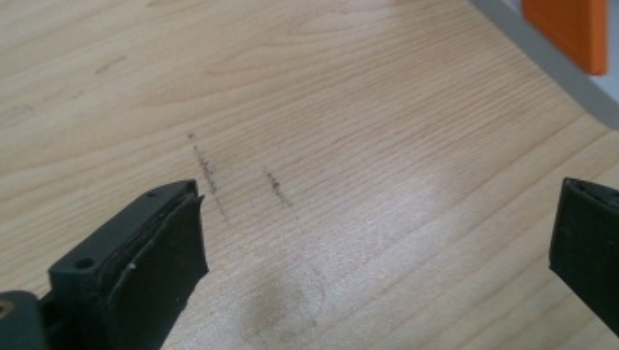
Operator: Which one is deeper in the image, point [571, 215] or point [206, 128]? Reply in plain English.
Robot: In terms of distance to the camera, between point [206, 128] and point [571, 215] the larger belongs to point [206, 128].
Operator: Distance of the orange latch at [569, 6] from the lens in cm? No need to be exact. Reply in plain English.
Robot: From the lens, the orange latch at [569, 6] is about 13 cm away.
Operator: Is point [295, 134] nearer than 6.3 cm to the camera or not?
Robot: no
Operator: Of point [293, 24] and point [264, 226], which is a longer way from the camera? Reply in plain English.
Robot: Of point [293, 24] and point [264, 226], the one sitting further away is point [293, 24].
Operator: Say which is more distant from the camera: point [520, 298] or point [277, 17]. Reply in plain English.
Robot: Looking at point [520, 298] and point [277, 17], the one further back is point [277, 17].
